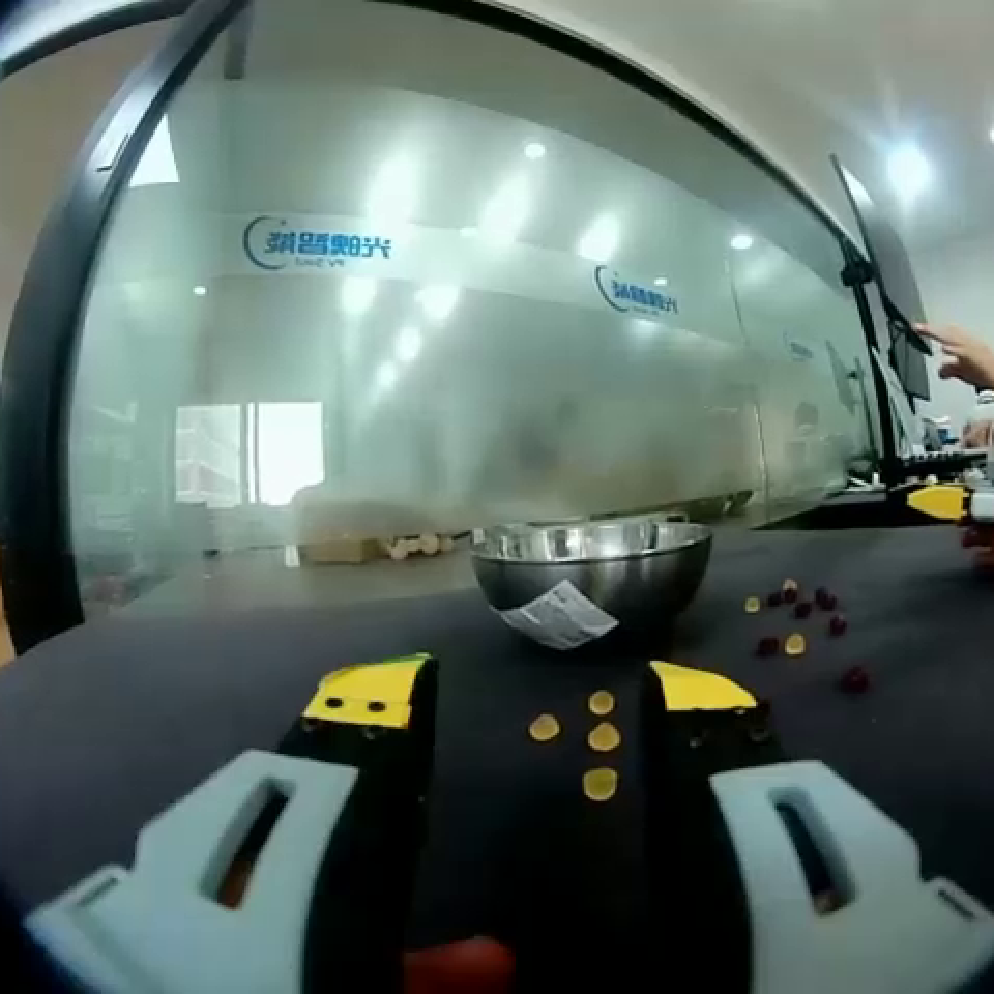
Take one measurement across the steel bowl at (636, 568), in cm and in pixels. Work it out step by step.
True span ~ 16.2 cm
Opposite edges: (482, 588), (701, 580)
Span in pixels = sqrt((701 - 482)**2 + (588 - 580)**2) = 219 px
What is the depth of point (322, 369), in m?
0.57
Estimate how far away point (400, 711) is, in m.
0.08
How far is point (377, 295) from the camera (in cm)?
61.1
